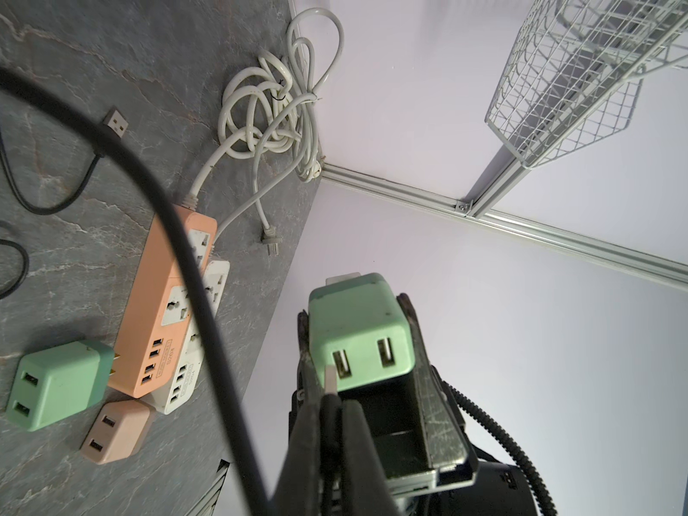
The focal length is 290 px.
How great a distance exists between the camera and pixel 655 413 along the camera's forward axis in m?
0.699

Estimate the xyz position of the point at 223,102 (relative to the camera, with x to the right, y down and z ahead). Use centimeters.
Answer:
(-12.0, -14.5, 27.8)

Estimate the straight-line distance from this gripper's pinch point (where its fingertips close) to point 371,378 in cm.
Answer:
2.1

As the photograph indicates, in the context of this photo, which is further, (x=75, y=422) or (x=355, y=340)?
(x=75, y=422)

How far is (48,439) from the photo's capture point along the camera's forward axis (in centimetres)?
19.9

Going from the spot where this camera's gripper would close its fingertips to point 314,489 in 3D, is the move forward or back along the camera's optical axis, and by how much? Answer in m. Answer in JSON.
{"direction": "back", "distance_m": 0.041}

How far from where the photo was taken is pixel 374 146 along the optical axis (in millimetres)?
655

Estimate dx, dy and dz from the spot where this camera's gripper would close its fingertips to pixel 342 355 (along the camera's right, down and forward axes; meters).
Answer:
(0.007, -0.018, 0.005)

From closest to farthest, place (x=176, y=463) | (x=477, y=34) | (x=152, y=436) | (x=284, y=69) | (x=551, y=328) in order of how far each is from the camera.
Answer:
1. (x=284, y=69)
2. (x=152, y=436)
3. (x=477, y=34)
4. (x=176, y=463)
5. (x=551, y=328)

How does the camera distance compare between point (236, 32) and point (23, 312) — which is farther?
point (236, 32)

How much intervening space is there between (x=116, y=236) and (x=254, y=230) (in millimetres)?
236

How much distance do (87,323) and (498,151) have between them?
0.643 meters

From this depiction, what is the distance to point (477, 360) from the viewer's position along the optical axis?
0.717 meters

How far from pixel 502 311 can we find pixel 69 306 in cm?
79.8

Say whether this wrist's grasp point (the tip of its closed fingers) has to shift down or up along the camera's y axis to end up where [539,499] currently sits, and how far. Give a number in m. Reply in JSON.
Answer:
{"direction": "down", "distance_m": 0.083}

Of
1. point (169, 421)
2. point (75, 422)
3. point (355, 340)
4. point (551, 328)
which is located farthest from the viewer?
point (551, 328)

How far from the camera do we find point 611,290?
74.6 centimetres

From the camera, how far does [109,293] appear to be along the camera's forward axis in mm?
215

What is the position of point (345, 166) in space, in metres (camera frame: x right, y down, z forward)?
(0.000, -0.227, 0.767)

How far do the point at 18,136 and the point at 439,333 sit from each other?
0.748 m

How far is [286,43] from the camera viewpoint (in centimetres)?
37.2

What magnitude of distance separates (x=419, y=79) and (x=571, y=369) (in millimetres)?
691

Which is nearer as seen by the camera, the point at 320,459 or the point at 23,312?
the point at 320,459

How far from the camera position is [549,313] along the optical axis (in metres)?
0.737

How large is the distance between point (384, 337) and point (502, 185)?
600 mm

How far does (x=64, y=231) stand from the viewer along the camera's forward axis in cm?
16.9

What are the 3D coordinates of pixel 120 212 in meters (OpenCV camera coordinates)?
(-0.168, -0.032, 0.204)
